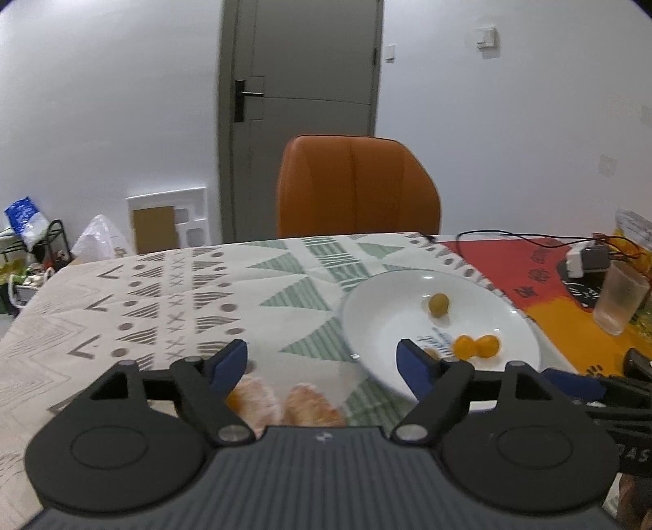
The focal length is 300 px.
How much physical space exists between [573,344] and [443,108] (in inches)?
43.99

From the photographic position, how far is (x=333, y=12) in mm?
1212

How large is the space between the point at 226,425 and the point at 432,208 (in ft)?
2.729

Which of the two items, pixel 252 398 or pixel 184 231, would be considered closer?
pixel 252 398

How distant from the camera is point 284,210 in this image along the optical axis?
64.5 cm

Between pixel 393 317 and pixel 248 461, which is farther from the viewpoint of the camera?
pixel 393 317

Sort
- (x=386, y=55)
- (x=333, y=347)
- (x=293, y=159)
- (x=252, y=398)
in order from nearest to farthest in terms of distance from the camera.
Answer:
(x=252, y=398) → (x=333, y=347) → (x=293, y=159) → (x=386, y=55)

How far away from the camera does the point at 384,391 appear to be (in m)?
0.242

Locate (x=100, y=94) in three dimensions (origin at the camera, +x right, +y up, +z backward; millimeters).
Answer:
(-1159, 921, -1040)

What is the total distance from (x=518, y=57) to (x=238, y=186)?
4.734 feet

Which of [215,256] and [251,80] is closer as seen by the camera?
[215,256]

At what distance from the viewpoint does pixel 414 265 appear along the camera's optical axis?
17.42 inches

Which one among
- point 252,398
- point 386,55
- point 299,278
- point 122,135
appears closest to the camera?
point 252,398

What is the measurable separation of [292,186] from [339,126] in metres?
1.122

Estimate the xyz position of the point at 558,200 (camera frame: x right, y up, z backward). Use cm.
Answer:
(68.9, 21.2, -67.8)

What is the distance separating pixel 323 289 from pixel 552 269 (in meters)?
0.490

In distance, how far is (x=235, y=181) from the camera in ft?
5.054

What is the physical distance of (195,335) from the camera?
281 millimetres

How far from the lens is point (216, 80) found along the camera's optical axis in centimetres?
124.2

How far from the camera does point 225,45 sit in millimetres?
1159

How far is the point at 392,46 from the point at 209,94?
3.296 ft

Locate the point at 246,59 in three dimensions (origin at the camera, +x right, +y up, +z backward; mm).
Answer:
(-393, 1086, -1235)

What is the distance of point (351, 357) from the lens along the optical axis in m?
0.277
